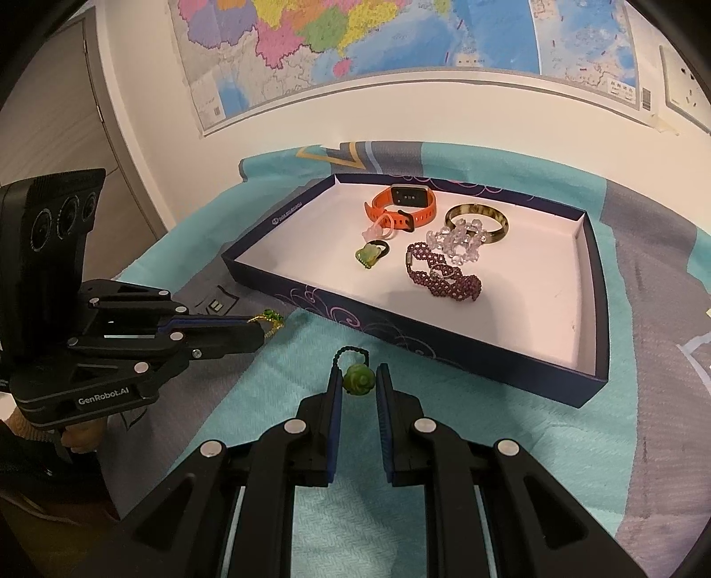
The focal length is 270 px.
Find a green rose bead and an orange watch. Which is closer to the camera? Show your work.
Green rose bead: at (359, 380), depth ~ 12.4 cm
Orange watch: at (405, 195), depth ~ 27.0 cm
Compare the depths: 12.4 < 27.0
Answer: green rose bead
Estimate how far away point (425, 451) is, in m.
0.07
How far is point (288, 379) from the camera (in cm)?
16.4
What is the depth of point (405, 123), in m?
0.32
